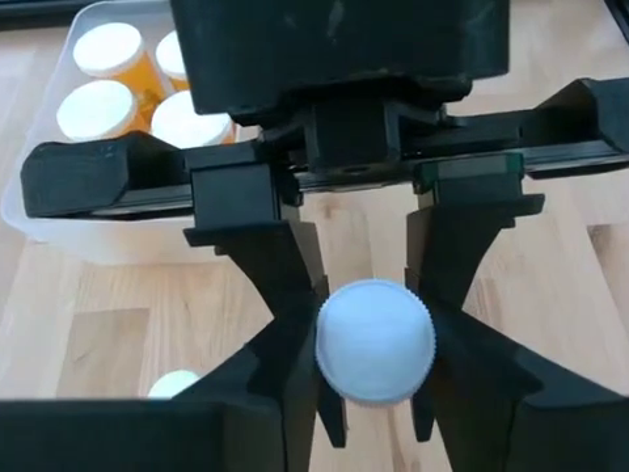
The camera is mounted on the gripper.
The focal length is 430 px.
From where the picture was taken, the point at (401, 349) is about 3.1 inches away.
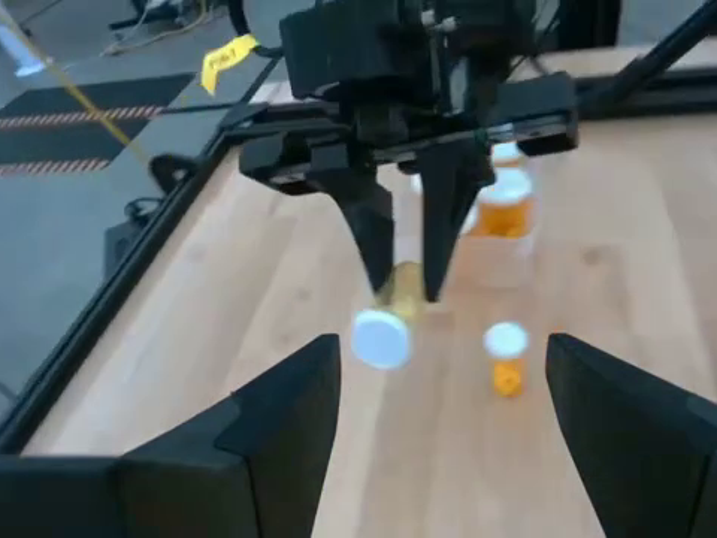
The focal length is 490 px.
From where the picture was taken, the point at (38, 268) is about 85.8 inches away.
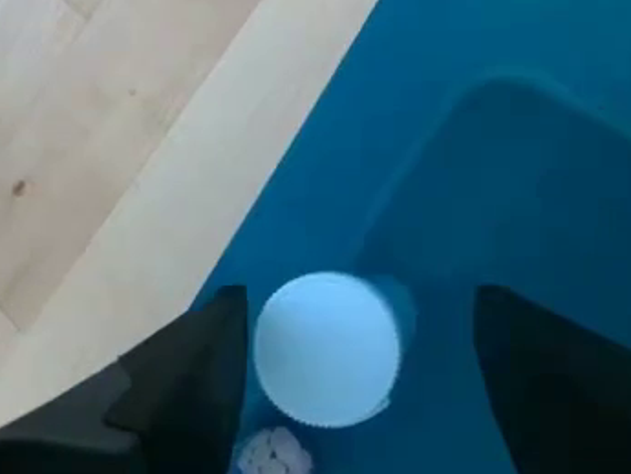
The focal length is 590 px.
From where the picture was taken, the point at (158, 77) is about 7.2 inches away.
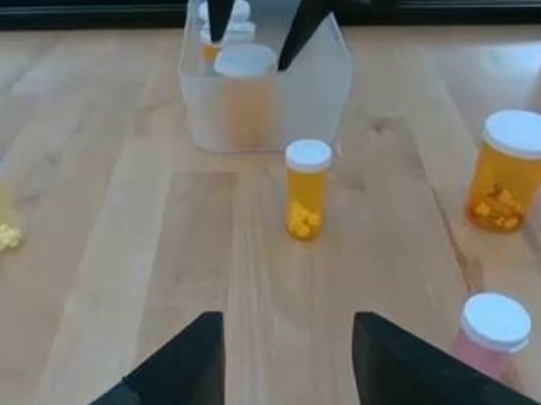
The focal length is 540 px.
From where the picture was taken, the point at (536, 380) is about 10.6 inches away.
